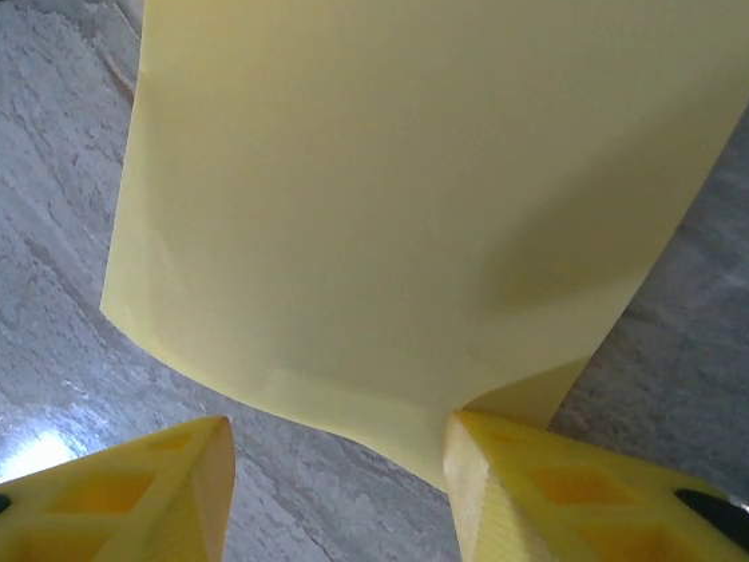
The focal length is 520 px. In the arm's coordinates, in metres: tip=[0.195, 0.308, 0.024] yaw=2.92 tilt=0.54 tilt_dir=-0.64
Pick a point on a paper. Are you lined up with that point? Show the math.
Paper: pixel (424, 141)
Where the gripper would land: (363, 415)
Gap right in the image ≈ 0.012 m
Gap up in the image ≈ 0.053 m
Image right, in the arm's axes = (cos(yaw), sin(yaw)) = (cos(2.92), sin(2.92)) = (-0.976, 0.220)
Image up, in the arm's axes = (-sin(yaw), cos(yaw)) = (-0.220, -0.976)
Move = gap right * image right + gap up * image up = 0.012 * (-0.976, 0.220) + 0.053 * (-0.220, -0.976) = (-0.023, -0.049) m
Goal = tip + move = (0.195, 0.308) + (-0.023, -0.049) = (0.172, 0.259) m
Length of the move = sqrt((-0.023)^2 + (-0.049)^2) = 0.054 m
Lined up (within 0.02 m)? 0.054 >= 0.02, so no
